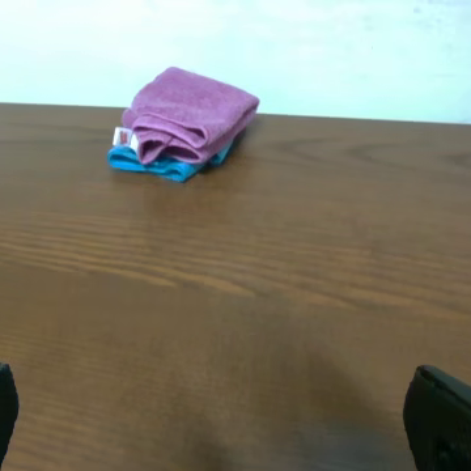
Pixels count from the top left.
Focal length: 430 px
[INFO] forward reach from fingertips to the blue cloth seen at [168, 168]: 14.9 in
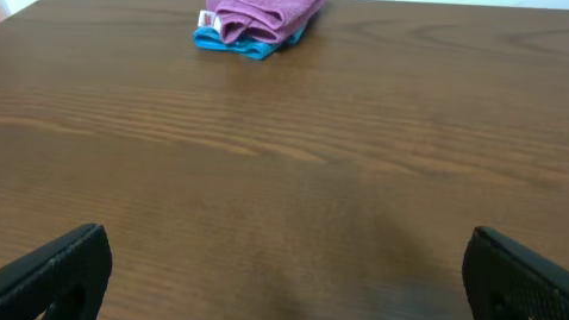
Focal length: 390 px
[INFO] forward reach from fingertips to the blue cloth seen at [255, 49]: 14.8 in
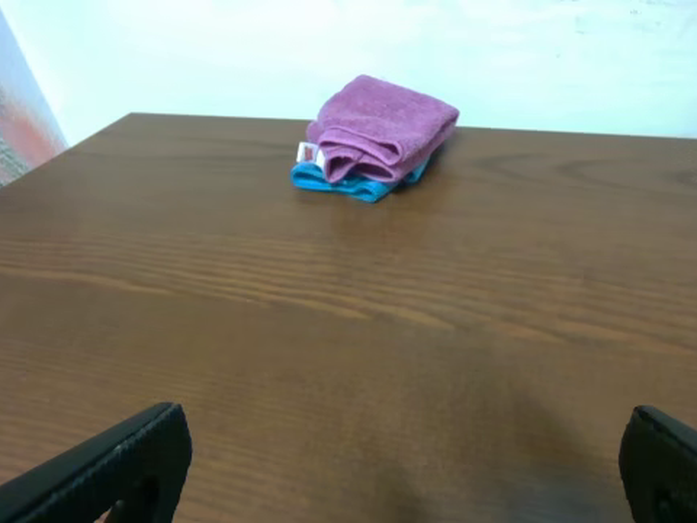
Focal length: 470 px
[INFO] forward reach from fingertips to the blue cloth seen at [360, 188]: 14.8 in
